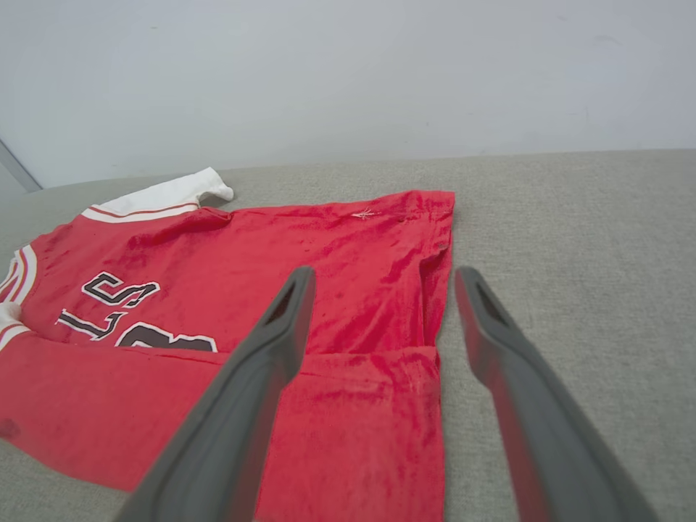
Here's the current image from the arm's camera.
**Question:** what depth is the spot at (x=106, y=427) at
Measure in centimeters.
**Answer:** 20.8 centimeters.

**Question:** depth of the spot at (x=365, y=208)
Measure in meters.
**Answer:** 0.293 meters.

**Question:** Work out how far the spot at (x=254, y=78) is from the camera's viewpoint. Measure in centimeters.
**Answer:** 58.0 centimeters.

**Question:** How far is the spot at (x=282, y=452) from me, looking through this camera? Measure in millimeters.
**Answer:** 181 millimeters.

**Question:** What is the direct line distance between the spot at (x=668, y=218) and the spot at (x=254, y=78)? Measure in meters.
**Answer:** 0.583 meters.

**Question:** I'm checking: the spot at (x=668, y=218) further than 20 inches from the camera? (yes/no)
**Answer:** No.

